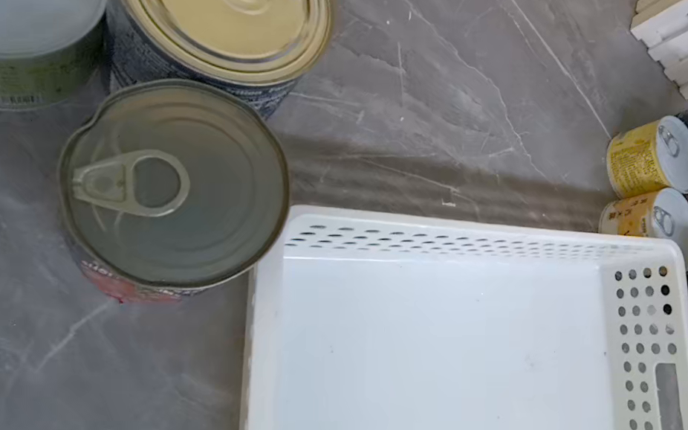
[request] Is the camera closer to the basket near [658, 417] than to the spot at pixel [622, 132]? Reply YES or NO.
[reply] YES
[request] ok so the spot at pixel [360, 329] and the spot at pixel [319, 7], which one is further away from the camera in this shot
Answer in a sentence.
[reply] Of the spot at pixel [360, 329] and the spot at pixel [319, 7], the one with the larger depth is the spot at pixel [360, 329].
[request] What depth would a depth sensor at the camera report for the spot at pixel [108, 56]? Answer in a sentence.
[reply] The spot at pixel [108, 56] appears at a camera distance of 0.267 meters.
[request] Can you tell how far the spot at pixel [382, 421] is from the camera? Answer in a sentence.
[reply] The spot at pixel [382, 421] lies at roughly 0.330 meters from the camera.
